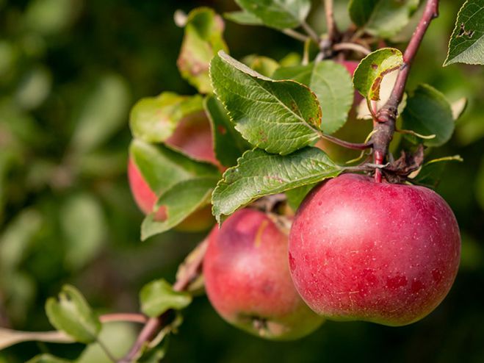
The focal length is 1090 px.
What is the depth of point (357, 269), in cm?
46.9
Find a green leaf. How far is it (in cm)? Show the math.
Pixel: (269, 176)
Endpoints: (211, 197), (329, 159)
Size in the image = √((329 - 211)² + (197 - 159)²) = 124 px
Real size ≈ 5.5 cm
Distance = focal length · real size / size in the image = 1090 · 5.5 / 124 = 48.3 cm
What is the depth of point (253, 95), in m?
0.495
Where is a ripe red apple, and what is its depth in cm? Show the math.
Pixel: (374, 250)
Endpoints: (290, 243), (459, 256)
Size in the image = √((459 - 290)² + (256 - 243)²) = 169 px
Real size ≈ 7.3 cm
Distance = focal length · real size / size in the image = 1090 · 7.3 / 169 = 47.1 cm
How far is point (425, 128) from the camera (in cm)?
55.5
